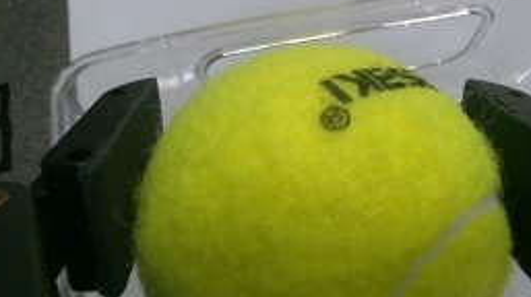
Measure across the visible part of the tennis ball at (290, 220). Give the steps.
Actual size ≈ 6.5 cm
Edge pixels: (137, 220), (505, 220)
Size in pixels = 505 - 137 = 368 px
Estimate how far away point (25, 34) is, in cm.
101.6
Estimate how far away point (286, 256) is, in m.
0.066
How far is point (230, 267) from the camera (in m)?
0.069
